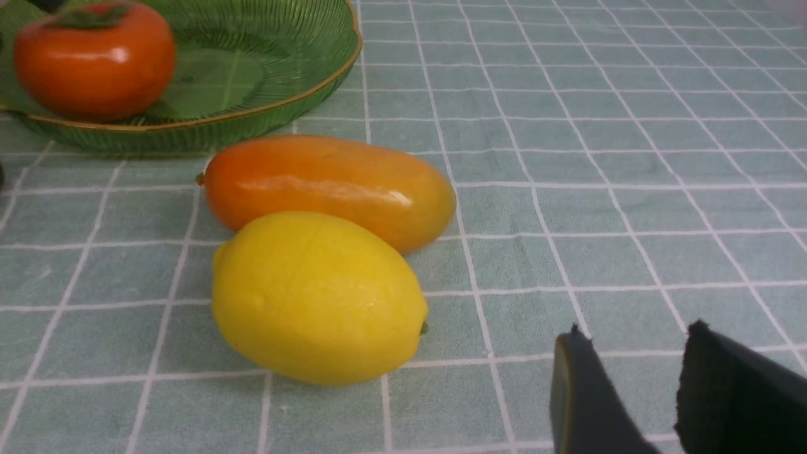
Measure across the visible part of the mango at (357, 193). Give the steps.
Real size ≈ 11.8 cm
Endpoints: (204, 173), (455, 207)
Size in the image = √((455 - 204)² + (207 - 173)²) = 253 px
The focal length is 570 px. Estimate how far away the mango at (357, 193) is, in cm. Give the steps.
Depth = focal length · real size / size in the image = 570 · 11.8 / 253 = 26.6 cm
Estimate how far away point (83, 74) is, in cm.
30.9
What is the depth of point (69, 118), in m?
0.33
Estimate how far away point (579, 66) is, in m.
0.46
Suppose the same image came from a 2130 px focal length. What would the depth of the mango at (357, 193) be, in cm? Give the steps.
Depth = focal length · real size / size in the image = 2130 · 11.8 / 253 = 99.3 cm
